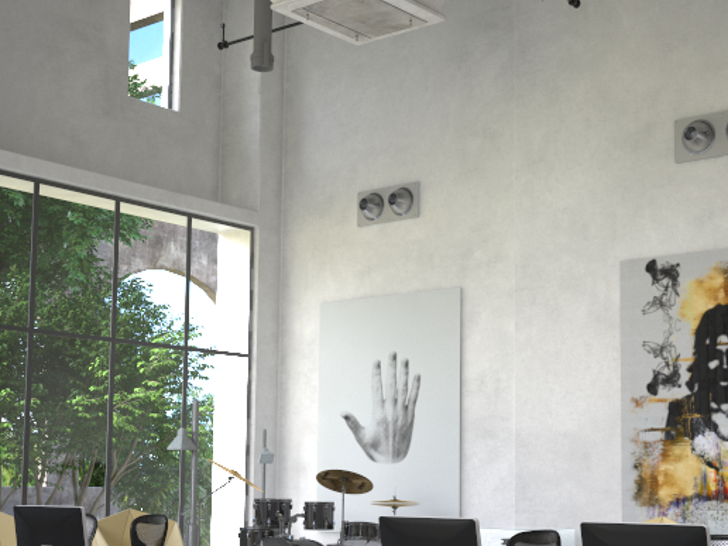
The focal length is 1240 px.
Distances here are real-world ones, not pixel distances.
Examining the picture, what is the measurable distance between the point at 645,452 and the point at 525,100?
4309mm

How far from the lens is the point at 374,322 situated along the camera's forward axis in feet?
52.3

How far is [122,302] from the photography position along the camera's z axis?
35.1m

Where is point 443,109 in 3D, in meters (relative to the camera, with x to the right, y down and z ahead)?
(1.01, -2.04, 15.70)

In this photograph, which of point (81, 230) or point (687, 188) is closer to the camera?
point (687, 188)

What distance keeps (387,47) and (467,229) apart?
2905mm

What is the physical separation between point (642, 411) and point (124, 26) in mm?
8561

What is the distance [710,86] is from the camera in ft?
42.0

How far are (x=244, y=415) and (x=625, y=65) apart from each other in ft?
85.0

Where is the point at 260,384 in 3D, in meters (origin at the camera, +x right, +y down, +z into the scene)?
(-1.39, 1.51, 16.70)

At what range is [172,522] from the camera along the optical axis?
549 inches

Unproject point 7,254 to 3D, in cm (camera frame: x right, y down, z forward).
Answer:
(-944, -45, 3354)

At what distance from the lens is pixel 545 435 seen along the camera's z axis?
44.3 ft

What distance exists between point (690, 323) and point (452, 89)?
4754 mm

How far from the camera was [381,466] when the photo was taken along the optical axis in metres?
15.5

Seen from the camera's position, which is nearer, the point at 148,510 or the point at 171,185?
the point at 171,185

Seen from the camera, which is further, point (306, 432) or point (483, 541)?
point (483, 541)

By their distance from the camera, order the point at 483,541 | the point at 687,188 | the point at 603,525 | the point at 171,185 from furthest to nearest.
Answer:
the point at 483,541 > the point at 171,185 > the point at 687,188 > the point at 603,525

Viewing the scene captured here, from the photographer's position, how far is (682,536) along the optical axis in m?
5.88

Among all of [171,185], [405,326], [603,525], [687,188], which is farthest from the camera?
[171,185]

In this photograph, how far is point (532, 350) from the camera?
1377 cm

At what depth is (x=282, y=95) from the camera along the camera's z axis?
17.6m

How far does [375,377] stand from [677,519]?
4.77m
